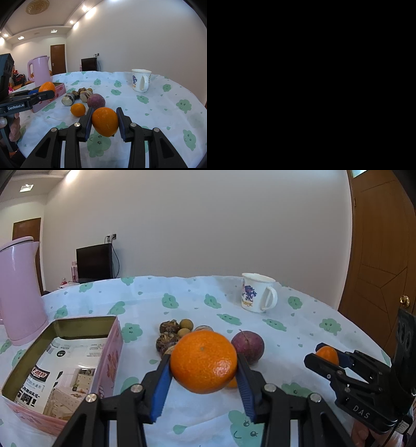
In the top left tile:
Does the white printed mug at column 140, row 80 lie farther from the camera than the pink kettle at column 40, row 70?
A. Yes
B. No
B. No

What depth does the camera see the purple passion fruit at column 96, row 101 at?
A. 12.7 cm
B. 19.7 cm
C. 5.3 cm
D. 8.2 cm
B. 19.7 cm

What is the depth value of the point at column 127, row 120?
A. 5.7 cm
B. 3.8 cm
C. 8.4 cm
C. 8.4 cm

